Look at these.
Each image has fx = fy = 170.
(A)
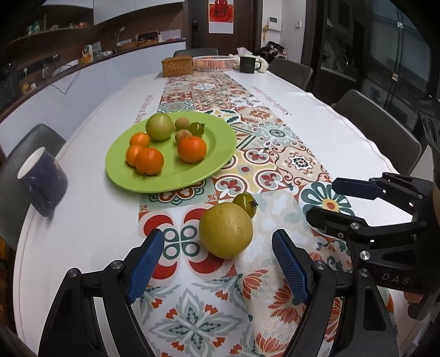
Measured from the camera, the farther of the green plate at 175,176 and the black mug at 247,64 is the black mug.
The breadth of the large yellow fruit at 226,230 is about 4.7 cm.
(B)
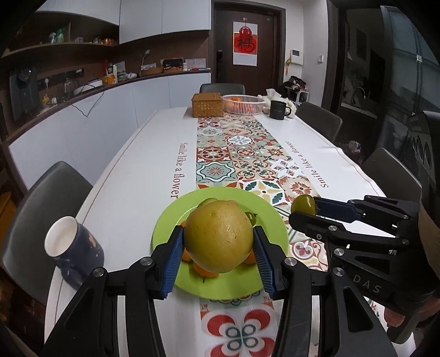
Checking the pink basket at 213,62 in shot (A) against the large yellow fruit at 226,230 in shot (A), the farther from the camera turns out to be the pink basket.
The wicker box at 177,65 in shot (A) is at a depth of 67.9 cm.
